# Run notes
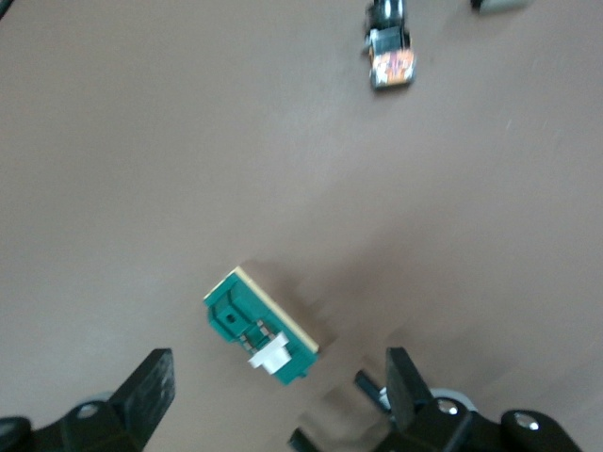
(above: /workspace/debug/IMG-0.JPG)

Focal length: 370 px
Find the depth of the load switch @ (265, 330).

The load switch @ (265, 330) sits about 33.7 cm away.

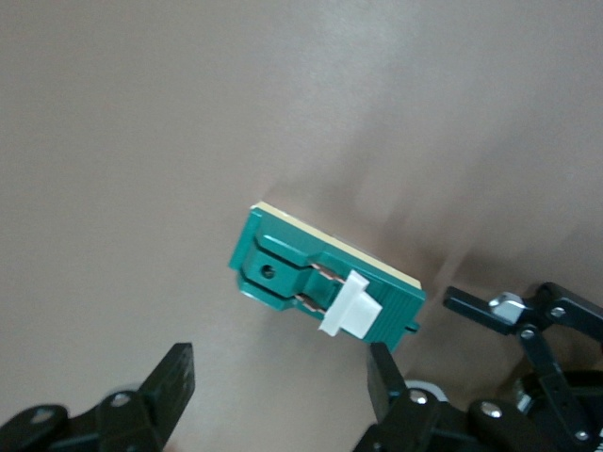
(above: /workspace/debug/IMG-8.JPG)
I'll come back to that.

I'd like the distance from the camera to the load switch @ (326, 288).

Close to 21.6 cm.

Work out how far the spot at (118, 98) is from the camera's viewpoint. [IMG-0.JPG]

It's roughly 35.0 cm from the lens.

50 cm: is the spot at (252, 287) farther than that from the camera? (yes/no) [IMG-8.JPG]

no

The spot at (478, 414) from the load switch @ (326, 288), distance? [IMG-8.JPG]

roughly 12.3 cm

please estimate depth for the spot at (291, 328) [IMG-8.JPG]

It's roughly 26.1 cm from the lens.

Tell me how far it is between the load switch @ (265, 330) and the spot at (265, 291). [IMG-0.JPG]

Approximately 4.4 cm.

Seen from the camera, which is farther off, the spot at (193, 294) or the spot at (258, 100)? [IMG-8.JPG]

The spot at (193, 294) is the more distant one.

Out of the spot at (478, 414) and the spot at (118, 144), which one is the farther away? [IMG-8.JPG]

The spot at (118, 144) is more distant.

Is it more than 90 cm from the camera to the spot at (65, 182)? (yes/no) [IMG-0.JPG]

no

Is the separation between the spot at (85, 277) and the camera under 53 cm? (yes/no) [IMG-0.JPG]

yes

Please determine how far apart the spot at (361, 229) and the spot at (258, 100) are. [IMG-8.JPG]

approx 10.4 cm

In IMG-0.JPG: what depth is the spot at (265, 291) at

The camera is 36.9 cm from the spot at (265, 291).

